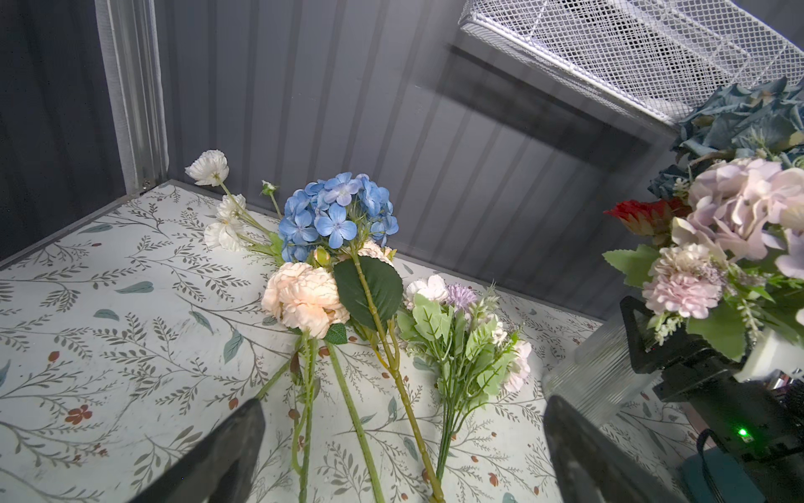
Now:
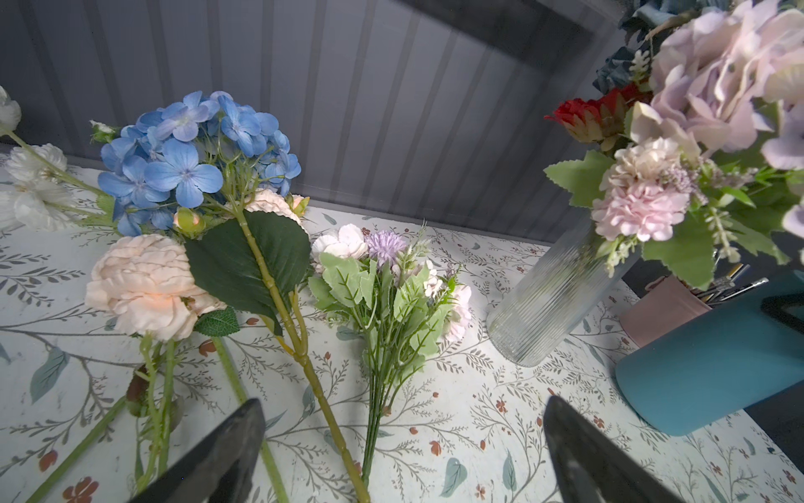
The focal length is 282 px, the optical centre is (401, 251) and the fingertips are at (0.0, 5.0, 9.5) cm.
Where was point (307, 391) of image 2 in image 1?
[391, 402]
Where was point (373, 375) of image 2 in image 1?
[446, 400]
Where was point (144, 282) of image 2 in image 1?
[310, 294]
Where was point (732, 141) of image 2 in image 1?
[751, 253]
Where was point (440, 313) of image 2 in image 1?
[503, 360]
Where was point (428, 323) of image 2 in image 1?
[493, 366]
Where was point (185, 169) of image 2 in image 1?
[337, 222]
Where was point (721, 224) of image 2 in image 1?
[750, 312]
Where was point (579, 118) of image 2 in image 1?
[633, 217]
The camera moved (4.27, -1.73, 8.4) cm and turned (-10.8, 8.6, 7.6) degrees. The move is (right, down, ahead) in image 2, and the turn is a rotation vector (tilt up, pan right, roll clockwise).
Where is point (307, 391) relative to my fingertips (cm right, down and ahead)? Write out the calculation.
In image 1: (391, 402)
Lens distortion: small
Corrected for the turn = (391, 402) rotated by (10.8, -8.6, -7.6) degrees = (366, 343)
Parallax in x = 366 - 307 = 59 px
Pixels from centre = 366 - 401 = -35 px
Depth = (focal length * move right - pixels from centre * move ahead) / parallax = (282 * 4.27 - (-35) * 8.4) / 59 = (1204.14 - (-294)) / 59 = 1498.14 / 59 = 25.4 cm
Right of the camera ~ -8.5 cm
Down from the camera ~ 11.8 cm
From the fingertips = (right, down, depth) - fingertips = (-8.5, 11.8, 25.4) - (0.0, 5.0, 9.5) = (-8.5, 6.8, 15.9) cm
Between the fingers? no
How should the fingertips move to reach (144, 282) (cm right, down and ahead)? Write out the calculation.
In image 1: (310, 294)
Lens distortion: small
Corrected for the turn = (310, 294) rotated by (10.8, -8.6, -7.6) degrees = (266, 257)
Parallax in x = 266 - 144 = 122 px
Pixels from centre = 266 - 401 = -135 px
Depth = (focal length * move right - pixels from centre * move ahead) / parallax = (282 * 4.27 - (-135) * 8.4) / 122 = (1204.14 - (-1134)) / 122 = 2338.14 / 122 = 19.2 cm
Right of the camera = (x - centre x) * depth / focal length = (144 - 401) * 19.2 / 282 = -17.5 cm
Down from the camera = (y - centre y) * depth / focal length = (282 - 251) * 19.2 / 282 = 2.1 cm
From the fingertips = (right, down, depth) - fingertips = (-17.5, 2.1, 19.2) - (0.0, 5.0, 9.5) = (-17.5, -2.9, 9.7) cm
Between the fingers? no
